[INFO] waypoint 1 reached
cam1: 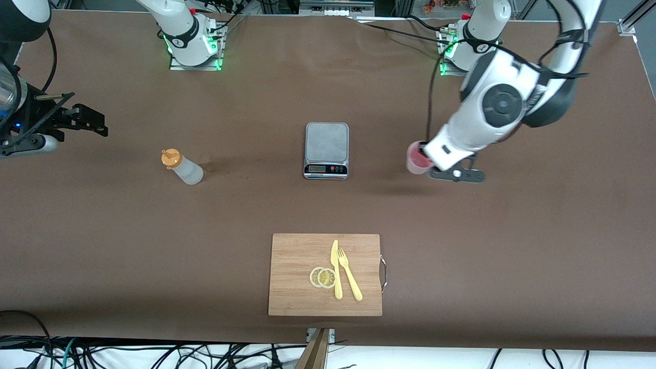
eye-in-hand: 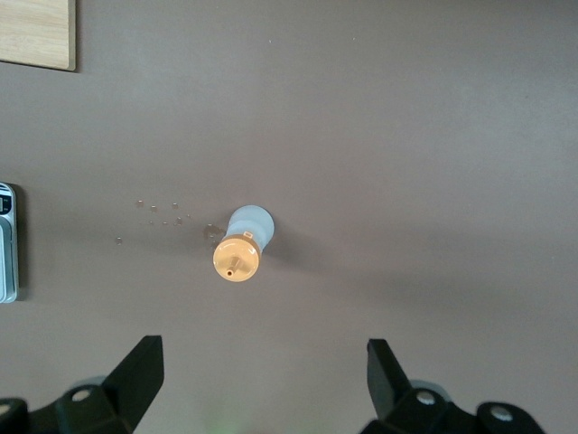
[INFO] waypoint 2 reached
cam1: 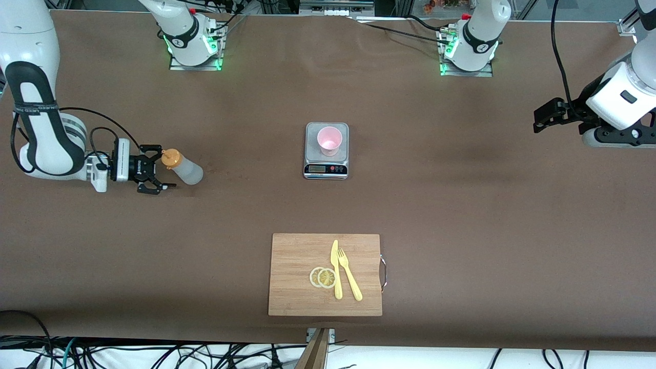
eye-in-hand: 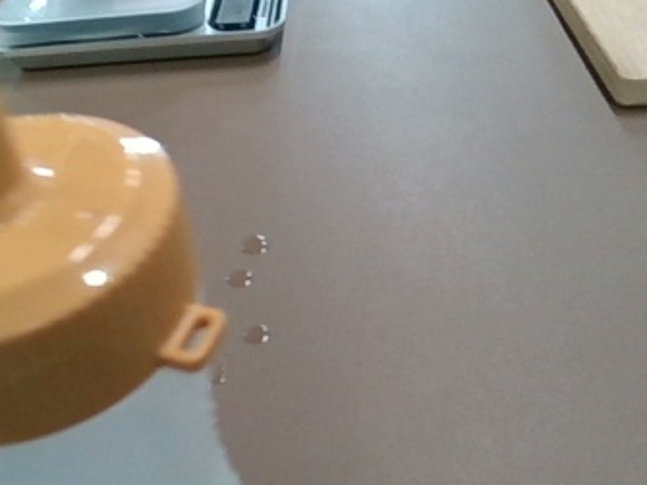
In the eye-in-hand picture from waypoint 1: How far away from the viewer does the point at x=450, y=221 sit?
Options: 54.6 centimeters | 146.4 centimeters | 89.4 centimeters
54.6 centimeters
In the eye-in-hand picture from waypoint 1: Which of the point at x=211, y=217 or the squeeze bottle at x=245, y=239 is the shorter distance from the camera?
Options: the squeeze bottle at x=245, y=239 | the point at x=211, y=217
the squeeze bottle at x=245, y=239
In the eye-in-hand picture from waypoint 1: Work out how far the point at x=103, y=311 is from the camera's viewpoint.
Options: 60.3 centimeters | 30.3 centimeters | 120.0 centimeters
60.3 centimeters
